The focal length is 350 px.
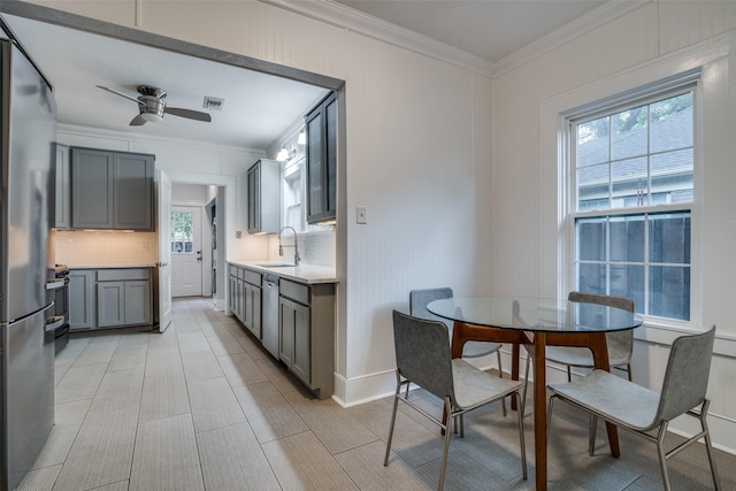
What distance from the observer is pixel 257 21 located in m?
2.16

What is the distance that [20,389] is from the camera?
1.64m

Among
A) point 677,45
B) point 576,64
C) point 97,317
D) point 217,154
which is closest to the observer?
point 677,45

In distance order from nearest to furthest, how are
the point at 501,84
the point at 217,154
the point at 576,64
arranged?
the point at 576,64
the point at 501,84
the point at 217,154

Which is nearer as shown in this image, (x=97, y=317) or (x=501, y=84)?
(x=501, y=84)

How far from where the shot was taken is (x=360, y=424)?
223 centimetres

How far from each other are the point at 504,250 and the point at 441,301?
1219 mm

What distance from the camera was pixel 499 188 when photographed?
3236mm

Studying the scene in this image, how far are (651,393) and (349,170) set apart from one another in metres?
2.11

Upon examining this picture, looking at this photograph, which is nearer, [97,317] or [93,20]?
[93,20]

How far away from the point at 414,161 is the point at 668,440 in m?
2.42

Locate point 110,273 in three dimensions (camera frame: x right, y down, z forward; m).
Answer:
(-3.28, 0.35, 4.47)

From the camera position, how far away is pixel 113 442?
2.04 m

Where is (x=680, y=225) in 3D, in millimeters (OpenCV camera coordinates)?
(1946, -122, 2188)

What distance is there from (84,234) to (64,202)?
59 centimetres

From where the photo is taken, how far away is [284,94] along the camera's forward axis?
3.68 metres

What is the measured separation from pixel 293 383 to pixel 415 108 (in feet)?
8.09

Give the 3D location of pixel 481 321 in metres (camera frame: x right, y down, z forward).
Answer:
(0.55, 0.37, 1.72)

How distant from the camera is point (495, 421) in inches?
89.4

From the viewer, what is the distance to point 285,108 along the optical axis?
4.05 m

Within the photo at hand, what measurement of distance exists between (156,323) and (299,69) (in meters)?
4.09

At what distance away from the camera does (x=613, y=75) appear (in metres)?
2.39

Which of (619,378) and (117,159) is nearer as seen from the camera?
(619,378)
